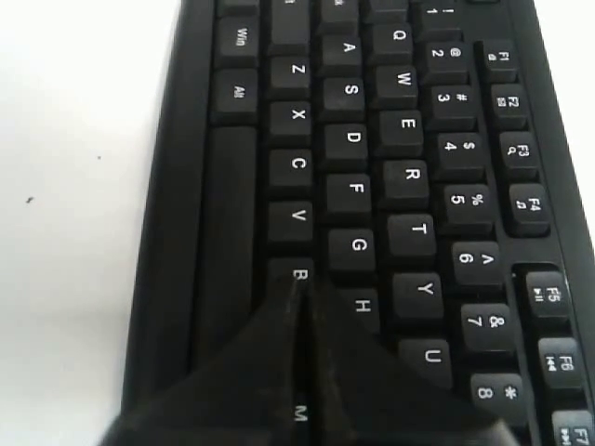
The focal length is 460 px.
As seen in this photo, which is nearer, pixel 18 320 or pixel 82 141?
pixel 18 320

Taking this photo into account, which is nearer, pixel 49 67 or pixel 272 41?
pixel 272 41

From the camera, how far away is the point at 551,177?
153 millimetres

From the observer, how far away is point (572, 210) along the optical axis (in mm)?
149

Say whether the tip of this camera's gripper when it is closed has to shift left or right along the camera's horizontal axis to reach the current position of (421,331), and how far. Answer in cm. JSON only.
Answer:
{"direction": "right", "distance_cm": 3.5}

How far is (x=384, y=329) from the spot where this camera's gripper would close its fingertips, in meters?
0.029

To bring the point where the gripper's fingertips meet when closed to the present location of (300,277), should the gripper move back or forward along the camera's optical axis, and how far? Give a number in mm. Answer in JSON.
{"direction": "forward", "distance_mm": 20}

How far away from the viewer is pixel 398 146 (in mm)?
155

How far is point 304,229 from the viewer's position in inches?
5.72

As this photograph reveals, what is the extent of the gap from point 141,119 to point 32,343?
0.289 ft

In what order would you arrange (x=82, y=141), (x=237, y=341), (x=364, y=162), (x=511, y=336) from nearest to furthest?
(x=237, y=341) < (x=511, y=336) < (x=364, y=162) < (x=82, y=141)

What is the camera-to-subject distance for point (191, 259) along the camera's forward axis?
146 mm

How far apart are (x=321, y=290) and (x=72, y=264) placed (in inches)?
3.98

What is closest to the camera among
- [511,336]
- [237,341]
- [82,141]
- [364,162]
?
[237,341]

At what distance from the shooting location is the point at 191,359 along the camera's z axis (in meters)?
0.135

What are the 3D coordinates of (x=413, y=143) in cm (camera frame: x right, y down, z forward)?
(3.9, -2.0, 15.5)

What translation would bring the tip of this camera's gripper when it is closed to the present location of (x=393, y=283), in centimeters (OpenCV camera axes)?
(2.7, -1.0, 1.8)

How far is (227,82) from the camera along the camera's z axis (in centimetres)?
16.7

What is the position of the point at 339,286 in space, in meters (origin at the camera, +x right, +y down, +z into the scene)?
(0.013, 0.025, 0.140)

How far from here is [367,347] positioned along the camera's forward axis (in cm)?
8.0

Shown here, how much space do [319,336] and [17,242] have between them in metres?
0.131

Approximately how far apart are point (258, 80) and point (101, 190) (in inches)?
2.79

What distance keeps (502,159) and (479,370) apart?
0.067 meters

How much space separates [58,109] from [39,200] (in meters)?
0.039

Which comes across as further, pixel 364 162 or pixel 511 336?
pixel 364 162

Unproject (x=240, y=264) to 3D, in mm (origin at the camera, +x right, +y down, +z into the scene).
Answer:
(-18, 19, 142)

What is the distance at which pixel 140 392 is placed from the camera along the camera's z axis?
134 millimetres
